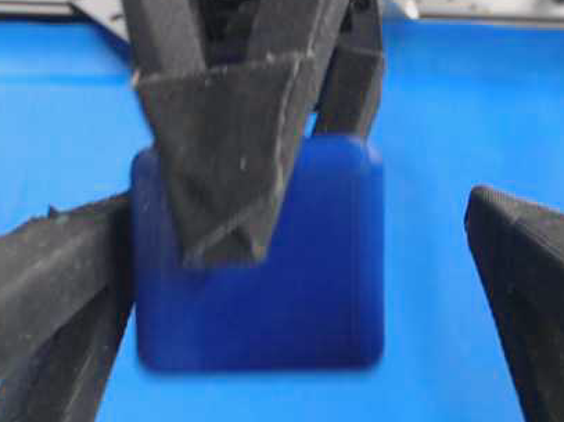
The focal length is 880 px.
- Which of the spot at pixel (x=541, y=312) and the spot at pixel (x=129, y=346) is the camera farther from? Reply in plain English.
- Between the spot at pixel (x=541, y=312) and the spot at pixel (x=129, y=346), the one lying at greater depth is the spot at pixel (x=129, y=346).
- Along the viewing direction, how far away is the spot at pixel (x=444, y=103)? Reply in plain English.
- The camera sees the spot at pixel (x=444, y=103) at a depth of 60.2 centimeters.
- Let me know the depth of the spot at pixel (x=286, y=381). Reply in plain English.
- In this image, the depth of the spot at pixel (x=286, y=381) is roughly 45.5 centimeters.
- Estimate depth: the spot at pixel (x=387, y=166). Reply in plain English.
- From the viewpoint of this photo, the spot at pixel (x=387, y=166) is 55.9 centimeters away.
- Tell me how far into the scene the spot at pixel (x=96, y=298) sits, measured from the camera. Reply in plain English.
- The estimated depth of the spot at pixel (x=96, y=298) from the camera is 14.4 centimeters.
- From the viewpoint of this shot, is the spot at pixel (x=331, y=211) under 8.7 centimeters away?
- No.
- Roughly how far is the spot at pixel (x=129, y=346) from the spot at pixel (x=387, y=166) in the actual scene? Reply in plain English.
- Taking depth into account, the spot at pixel (x=129, y=346) and the spot at pixel (x=387, y=166) are 20.1 centimeters apart.
